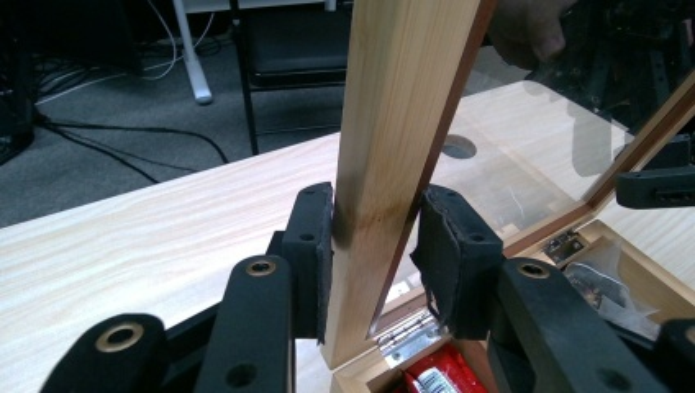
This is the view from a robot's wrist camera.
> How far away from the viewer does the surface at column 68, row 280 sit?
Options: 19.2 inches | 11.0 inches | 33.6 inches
11.0 inches
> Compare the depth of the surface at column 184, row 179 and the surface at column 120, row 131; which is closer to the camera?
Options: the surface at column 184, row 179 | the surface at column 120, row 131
the surface at column 184, row 179
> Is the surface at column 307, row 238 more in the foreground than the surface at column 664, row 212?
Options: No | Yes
Yes
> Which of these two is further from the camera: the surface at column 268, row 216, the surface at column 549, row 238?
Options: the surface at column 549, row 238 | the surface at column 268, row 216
the surface at column 268, row 216
